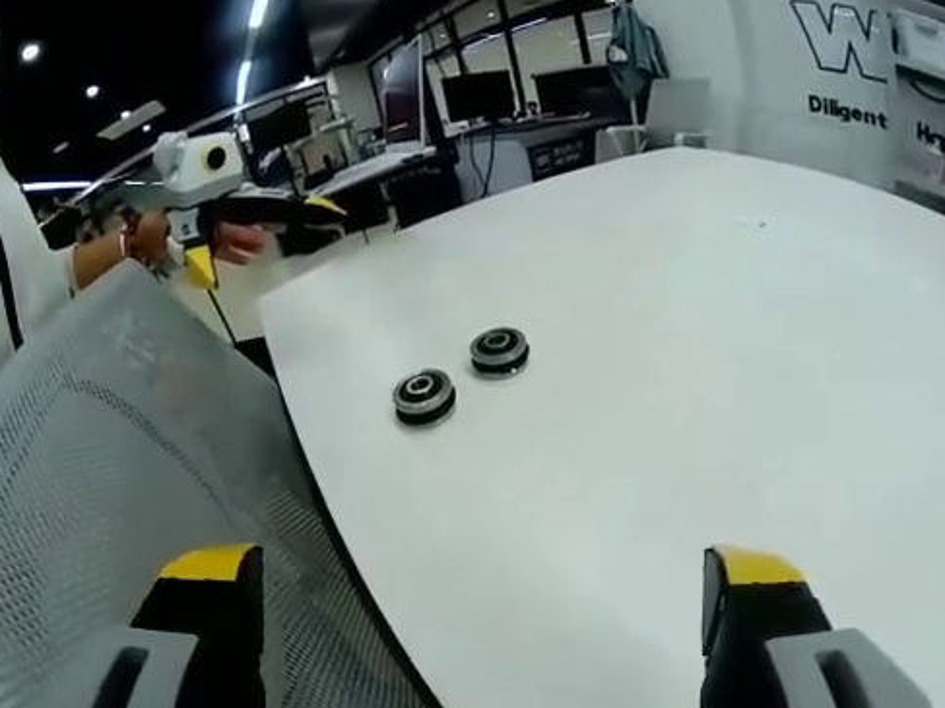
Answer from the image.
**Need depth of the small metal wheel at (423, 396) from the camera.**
I'd say 27 cm.

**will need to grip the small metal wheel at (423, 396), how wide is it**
It measures about 4 cm.

